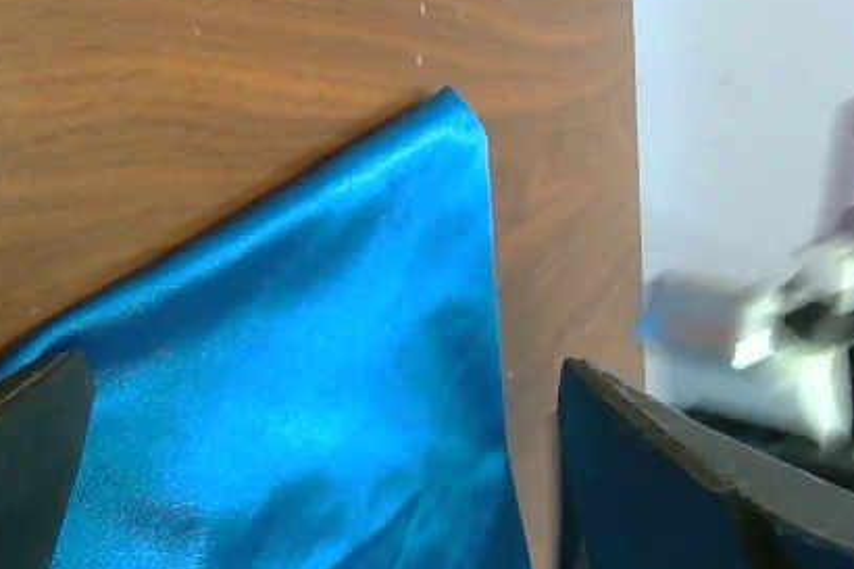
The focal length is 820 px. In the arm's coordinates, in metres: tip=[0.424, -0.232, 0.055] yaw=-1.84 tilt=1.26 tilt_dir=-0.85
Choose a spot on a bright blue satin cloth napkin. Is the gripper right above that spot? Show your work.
Bright blue satin cloth napkin: at (294, 553)
Where the gripper would land: (144, 366)
Error right in the picture ≈ 0.059 m
Error up in the picture ≈ -0.053 m
Picture right, in the arm's axes = (cos(yaw), sin(yaw)) = (cos(-1.84), sin(-1.84)) = (-0.266, -0.964)
Picture up, in the arm's axes = (-sin(yaw), cos(yaw)) = (0.964, -0.266)
Move = error right * picture right + error up * picture up = 0.059 * (-0.266, -0.964) + (-0.053) * (0.964, -0.266) = (-0.067, -0.043) m
New position = tip + move = (0.424, -0.232) + (-0.067, -0.043) = (0.357, -0.275) m
Length of the move = sqrt((-0.067)^2 + (-0.043)^2) = 0.080 m
Lined up (within 0.02 m)? 0.080 >= 0.02, so no
